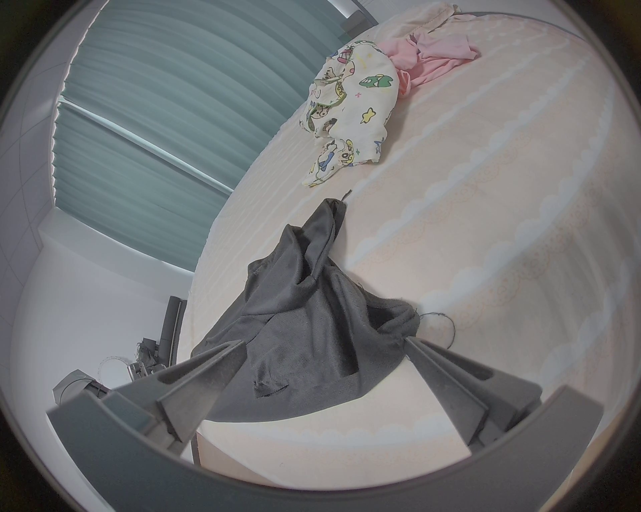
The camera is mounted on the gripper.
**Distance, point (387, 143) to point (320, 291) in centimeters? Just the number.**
20.9

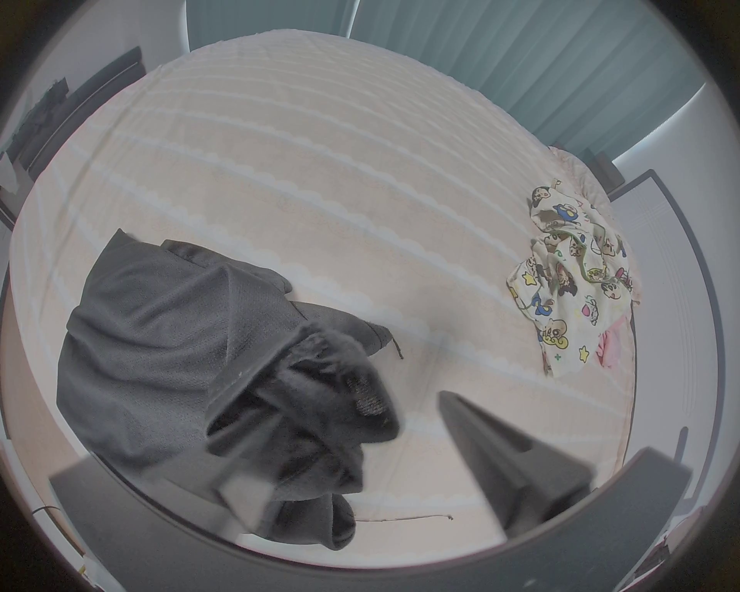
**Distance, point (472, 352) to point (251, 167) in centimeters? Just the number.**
30.5

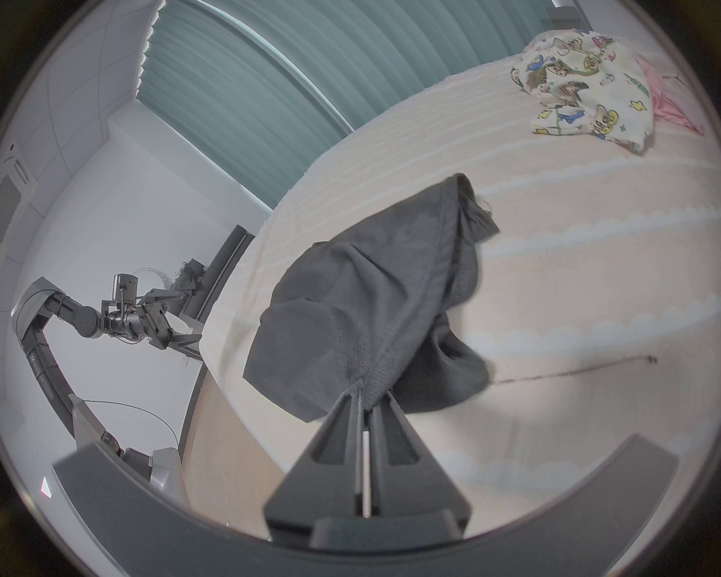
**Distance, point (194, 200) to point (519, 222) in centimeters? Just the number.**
274.1

